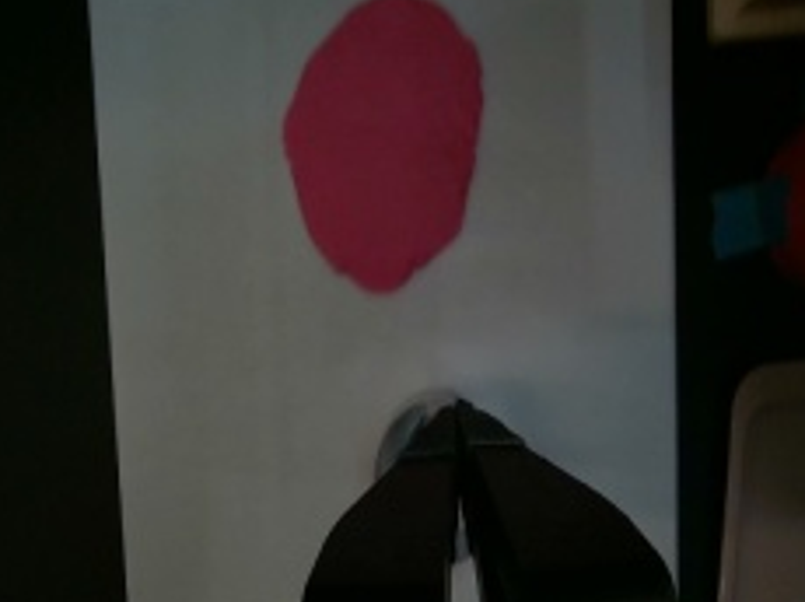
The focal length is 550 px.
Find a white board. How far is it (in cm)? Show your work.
Location: (257, 386)
Endpoints: (110, 284), (670, 272)
Apparent span = √((670 − 110)² + (284 − 272)²) = 560 px
Physical span ≈ 25.8 cm
Depth = focal length × physical span / apparent span = 550 × 25.8 / 560 = 25.3 cm
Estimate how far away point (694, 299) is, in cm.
24.8
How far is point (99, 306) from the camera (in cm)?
25.4
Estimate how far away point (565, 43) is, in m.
0.24
